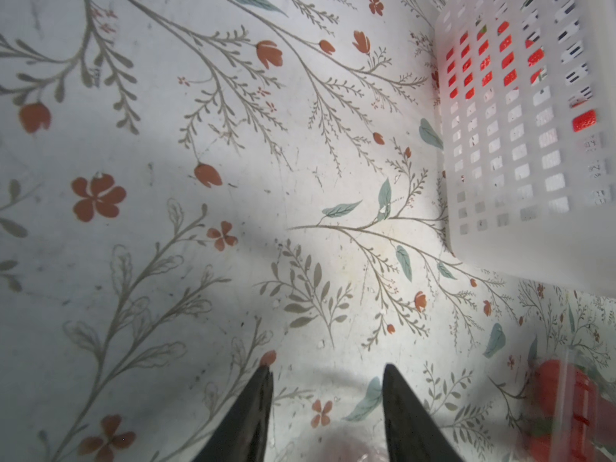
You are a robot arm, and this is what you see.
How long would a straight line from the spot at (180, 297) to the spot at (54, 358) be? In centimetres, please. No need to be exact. 4 centimetres.
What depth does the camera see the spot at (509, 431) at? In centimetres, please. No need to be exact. 19 centimetres.
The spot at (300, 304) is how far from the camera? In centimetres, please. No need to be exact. 13 centimetres.
